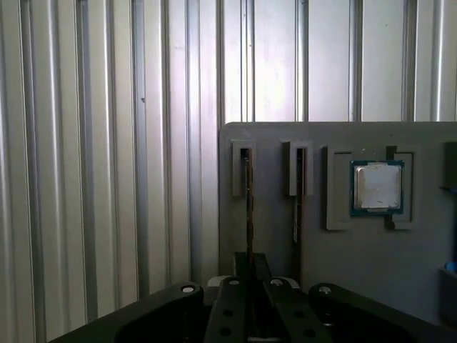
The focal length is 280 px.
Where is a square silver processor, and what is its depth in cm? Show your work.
Pixel: (378, 179)
Endpoints: (377, 162), (377, 210)
Span in pixels = 210 - 162 = 48 px
Actual span ~ 3.3 cm
Depth = focal length * actual span / span in pixels = 280 * 3.3 / 48 = 19.2 cm
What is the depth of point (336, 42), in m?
0.203
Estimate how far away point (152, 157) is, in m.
0.206
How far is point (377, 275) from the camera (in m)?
0.205
